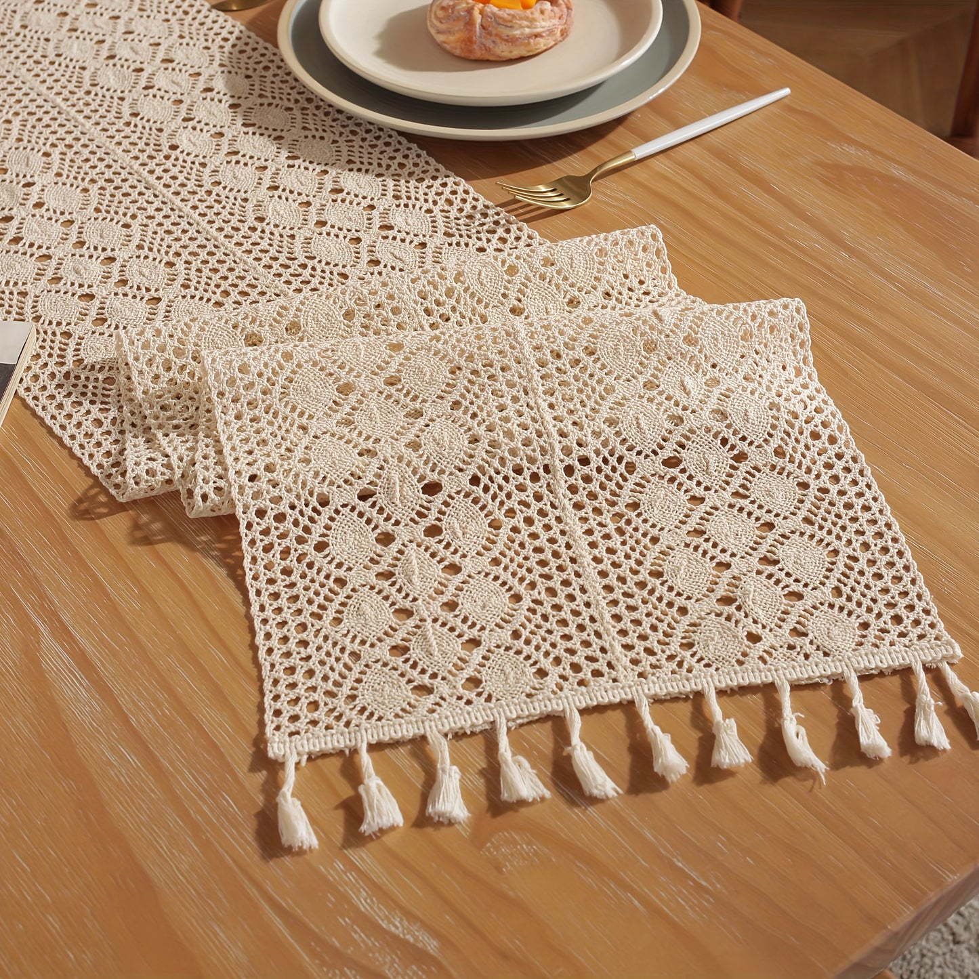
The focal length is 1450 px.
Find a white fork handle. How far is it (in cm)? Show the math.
Position in the image: (707, 123)
Endpoints: (635, 155), (787, 90)
Size in the image = sqrt((787 - 635)^2 + (155 - 90)^2) = 165 px
Physical size ≈ 9.8 cm
Distance from the camera = focal length * physical size / size in the image = 1450 * 9.8 / 165 = 86.1 cm
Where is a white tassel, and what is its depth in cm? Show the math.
Position in the image: (797, 735)
Endpoints: (776, 679), (823, 783)
Size in the image = sqrt((823 - 776)^2 + (783 - 679)^2) = 114 px
Physical size ≈ 4.8 cm
Distance from the camera = focal length * physical size / size in the image = 1450 * 4.8 / 114 = 61.1 cm
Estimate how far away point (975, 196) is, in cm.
81.8
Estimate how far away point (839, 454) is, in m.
0.691
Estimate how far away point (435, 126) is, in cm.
83.8
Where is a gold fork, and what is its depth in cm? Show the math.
Position in the image: (582, 184)
Endpoints: (518, 200), (788, 90)
Size in the image = sqrt((788 - 518)^2 + (200 - 90)^2) = 292 px
Physical size ≈ 16.6 cm
Distance from the camera = focal length * physical size / size in the image = 1450 * 16.6 / 292 = 82.4 cm
